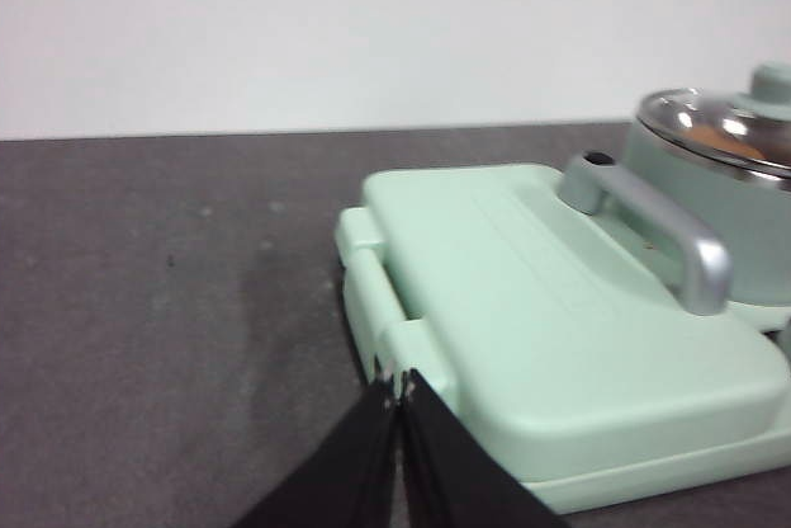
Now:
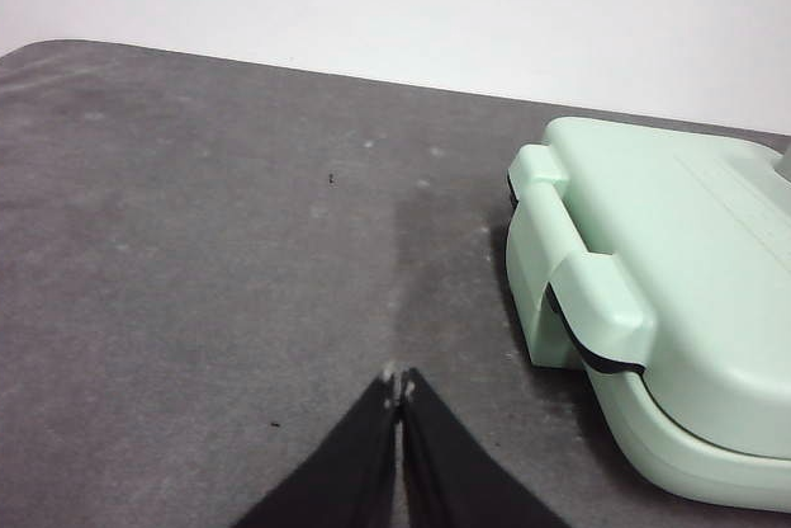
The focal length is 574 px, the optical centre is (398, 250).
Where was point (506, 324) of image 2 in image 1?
[356, 381]
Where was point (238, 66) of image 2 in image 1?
[56, 145]
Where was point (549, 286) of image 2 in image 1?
[375, 356]
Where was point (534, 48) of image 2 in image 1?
[355, 83]
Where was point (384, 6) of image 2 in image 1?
[199, 64]
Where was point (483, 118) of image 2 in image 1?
[319, 159]
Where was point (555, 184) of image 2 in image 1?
[374, 248]
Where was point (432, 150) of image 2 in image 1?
[272, 205]
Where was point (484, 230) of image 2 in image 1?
[329, 285]
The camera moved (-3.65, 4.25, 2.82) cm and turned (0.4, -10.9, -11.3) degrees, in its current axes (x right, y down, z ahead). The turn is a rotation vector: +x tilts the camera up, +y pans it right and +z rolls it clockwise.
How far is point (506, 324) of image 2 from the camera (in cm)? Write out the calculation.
In image 1: (356, 381)
Lens distortion: small
With the camera's turn undone = (356, 381) rotated by (-0.4, 10.9, 11.3) degrees = (439, 385)
Shift in x = 439 - 506 = -67 px
Pixels from centre = 439 - 398 = 41 px
Depth = (focal length * move right - pixels from centre * move ahead) / shift = (574 * (-3.65) - 41 * 2.82) / (-67) = (-2095.1 - 115.62) / (-67) = -2210.72 / (-67) = 33.0 cm
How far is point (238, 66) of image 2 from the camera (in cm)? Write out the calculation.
In image 1: (56, 145)
Lens distortion: small
With the camera's turn undone = (56, 145) rotated by (-0.4, 10.9, 11.3) degrees = (214, 108)
Shift in y = 108 - 66 = 42 px
Pixels from centre = 108 - 250 = -142 px
Depth = (focal length * move down - pixels from centre * move ahead) / shift = (574 * 4.25 - (-142) * 2.82) / 42 = (2439.5 - (-400.44)) / 42 = 2839.94 / 42 = 67.6 cm
